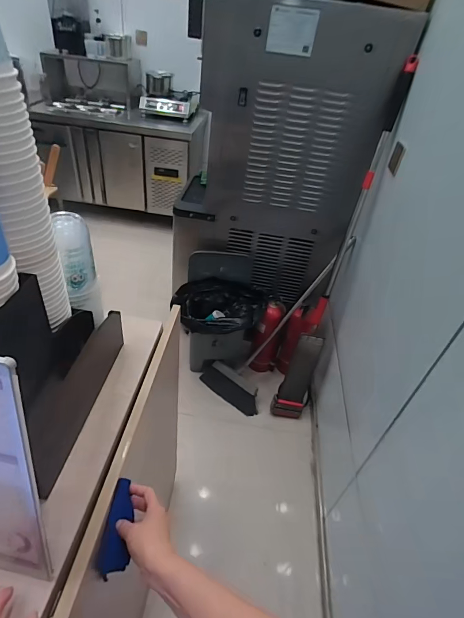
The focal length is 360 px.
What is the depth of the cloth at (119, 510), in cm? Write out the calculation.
Edges: (127, 478), (105, 581)
Actual span ≈ 15.1 cm
Span in pixels = √((127 - 105)² + (581 - 478)²) = 105 px
Depth = focal length · actual span / span in pixels = 360 · 15.1 / 105 = 51.8 cm
